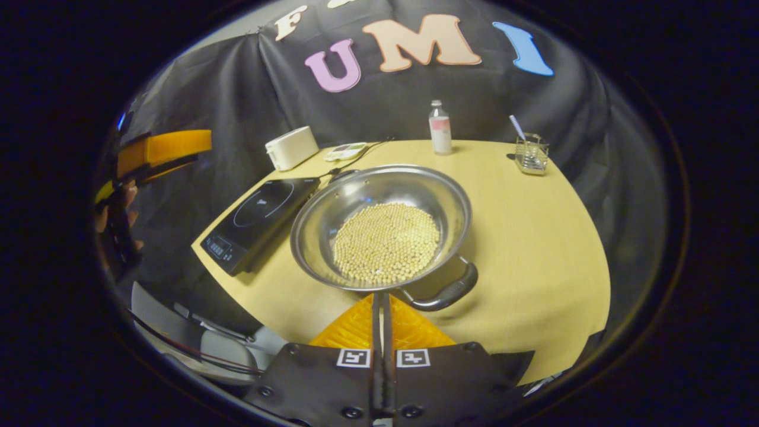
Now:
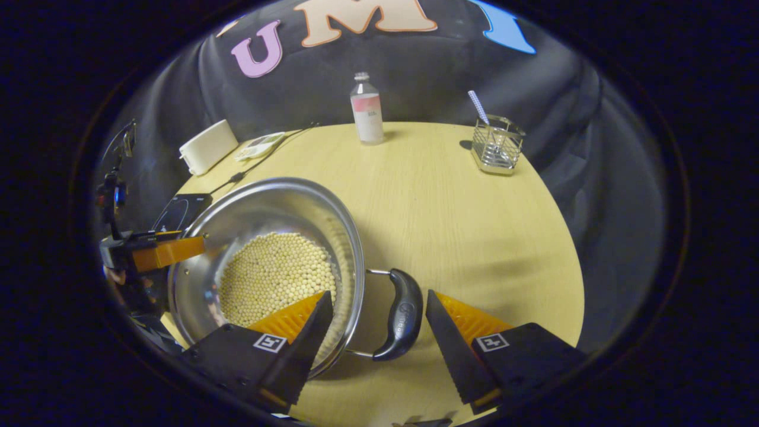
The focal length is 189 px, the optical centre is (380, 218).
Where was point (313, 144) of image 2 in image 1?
[396, 153]
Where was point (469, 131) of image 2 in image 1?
[512, 146]
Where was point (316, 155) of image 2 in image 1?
[402, 160]
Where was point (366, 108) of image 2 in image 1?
[441, 127]
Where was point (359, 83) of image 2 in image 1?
[435, 108]
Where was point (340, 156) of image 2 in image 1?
[423, 162]
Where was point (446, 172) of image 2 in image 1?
[499, 174]
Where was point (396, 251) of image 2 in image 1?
[476, 214]
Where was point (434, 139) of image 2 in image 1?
[488, 153]
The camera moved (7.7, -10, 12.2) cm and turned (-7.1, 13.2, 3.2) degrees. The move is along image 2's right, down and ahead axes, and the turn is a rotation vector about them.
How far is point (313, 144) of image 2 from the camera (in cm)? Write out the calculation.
Match in image 1: (396, 153)
Lens distortion: too large to triangulate
Depth by eye ≈ 43.7 cm
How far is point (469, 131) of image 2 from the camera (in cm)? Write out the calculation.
Match in image 1: (512, 146)
Lens distortion: too large to triangulate
Depth by eye ≈ 44.5 cm
